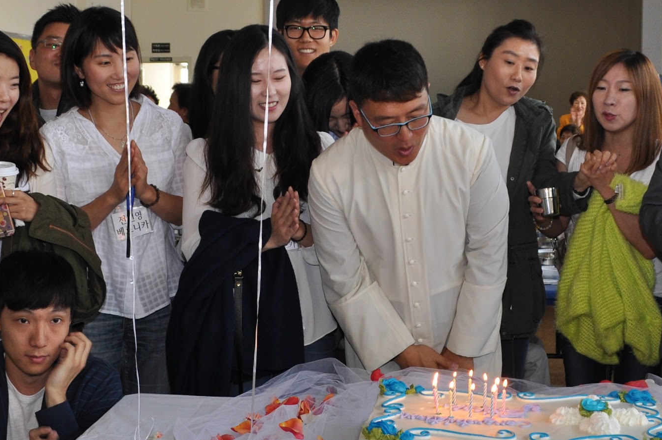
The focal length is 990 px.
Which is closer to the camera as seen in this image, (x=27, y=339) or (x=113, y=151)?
(x=27, y=339)

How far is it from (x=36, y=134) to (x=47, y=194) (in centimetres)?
23

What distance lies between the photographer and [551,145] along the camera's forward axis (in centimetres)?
302

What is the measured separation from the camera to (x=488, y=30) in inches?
582

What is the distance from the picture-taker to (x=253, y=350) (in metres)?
2.52

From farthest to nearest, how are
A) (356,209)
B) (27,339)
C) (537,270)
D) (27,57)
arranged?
(27,57) → (537,270) → (356,209) → (27,339)

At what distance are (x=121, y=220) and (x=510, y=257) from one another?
113cm

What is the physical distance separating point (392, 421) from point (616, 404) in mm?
450

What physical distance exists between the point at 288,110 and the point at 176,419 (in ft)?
3.14

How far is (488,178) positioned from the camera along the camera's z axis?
2.48m

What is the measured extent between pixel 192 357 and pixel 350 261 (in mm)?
480

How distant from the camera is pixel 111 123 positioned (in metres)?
2.86

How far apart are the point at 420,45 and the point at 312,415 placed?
1284 cm

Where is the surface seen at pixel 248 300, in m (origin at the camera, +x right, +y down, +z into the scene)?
(-0.21, 0.21, 2.59)

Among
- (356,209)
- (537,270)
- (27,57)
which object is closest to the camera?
(356,209)

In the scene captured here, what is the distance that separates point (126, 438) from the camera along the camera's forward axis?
76.7 inches

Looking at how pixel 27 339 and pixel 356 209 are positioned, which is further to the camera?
pixel 356 209

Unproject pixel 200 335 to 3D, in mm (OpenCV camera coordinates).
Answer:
(-334, 292, 2566)

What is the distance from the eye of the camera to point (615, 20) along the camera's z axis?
1413 cm

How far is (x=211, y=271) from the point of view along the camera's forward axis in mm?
2541

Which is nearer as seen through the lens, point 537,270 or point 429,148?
point 429,148

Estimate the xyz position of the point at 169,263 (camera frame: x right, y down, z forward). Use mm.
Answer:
(-464, 121, 2869)

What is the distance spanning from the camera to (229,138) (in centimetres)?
257
